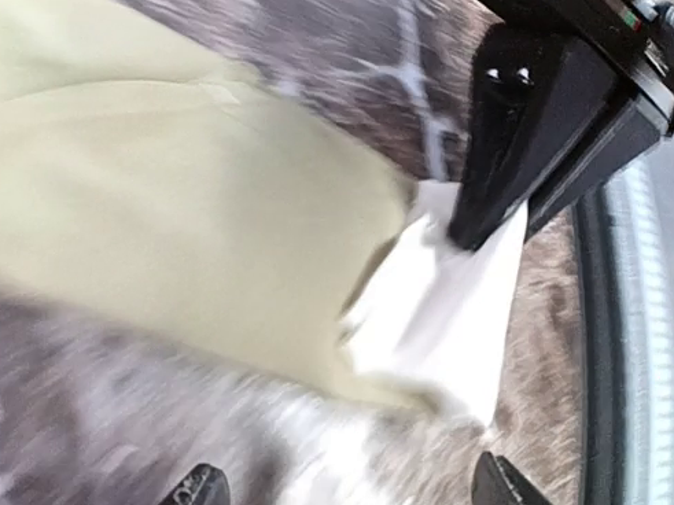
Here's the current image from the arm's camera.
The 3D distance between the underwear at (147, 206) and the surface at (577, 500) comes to 22.5cm.
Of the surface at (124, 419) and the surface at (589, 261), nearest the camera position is the surface at (124, 419).
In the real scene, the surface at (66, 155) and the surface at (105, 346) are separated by 5.5cm, point to point.
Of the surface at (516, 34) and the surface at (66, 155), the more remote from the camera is the surface at (516, 34).
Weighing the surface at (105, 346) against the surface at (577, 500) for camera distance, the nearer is the surface at (105, 346).
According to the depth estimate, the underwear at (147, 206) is 12.7cm from the camera.
